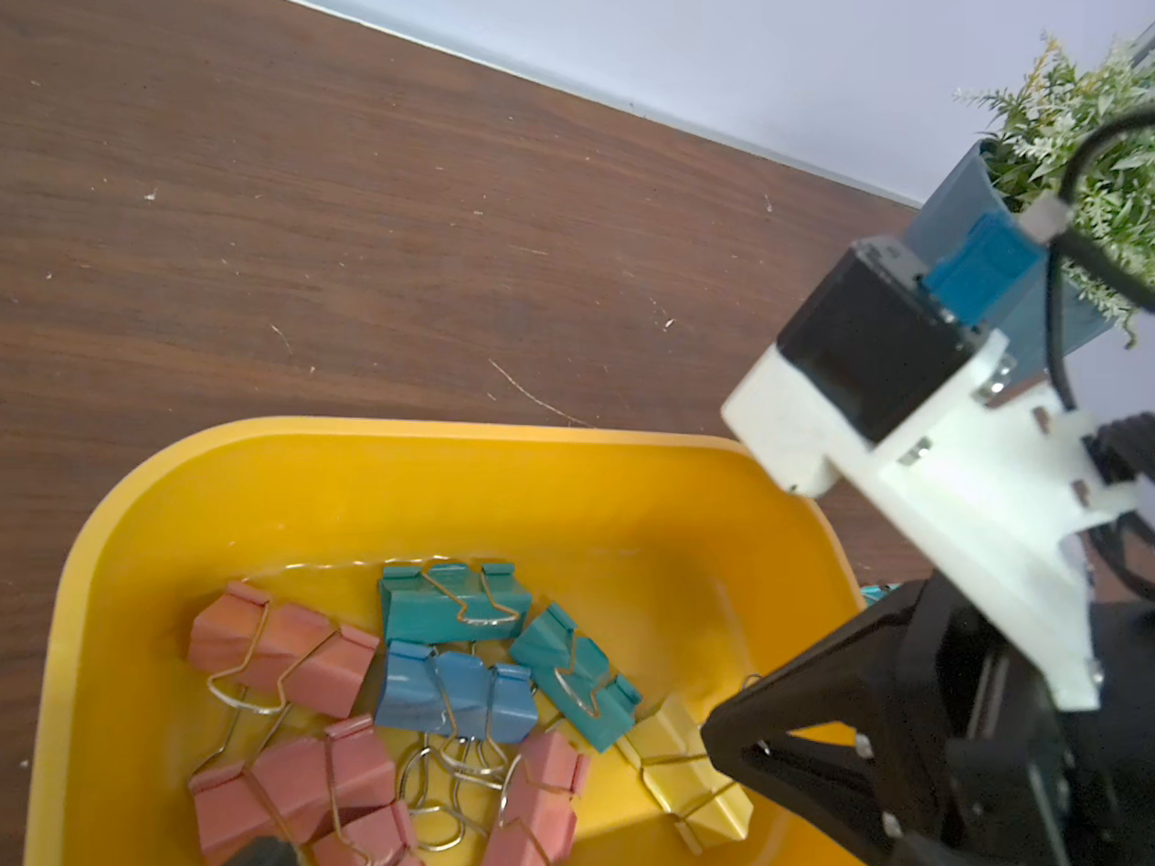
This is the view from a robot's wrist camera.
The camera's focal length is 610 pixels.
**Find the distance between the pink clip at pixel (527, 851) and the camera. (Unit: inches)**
Roughly 7.7 inches.

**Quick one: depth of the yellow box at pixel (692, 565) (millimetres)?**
294 millimetres.

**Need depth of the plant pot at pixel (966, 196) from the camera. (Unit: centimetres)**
Maybe 36.0 centimetres.

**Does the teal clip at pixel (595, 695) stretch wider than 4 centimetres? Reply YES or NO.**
NO.

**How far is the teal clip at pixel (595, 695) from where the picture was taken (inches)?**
The depth is 9.1 inches.

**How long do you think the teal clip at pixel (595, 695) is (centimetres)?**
close to 5.2 centimetres

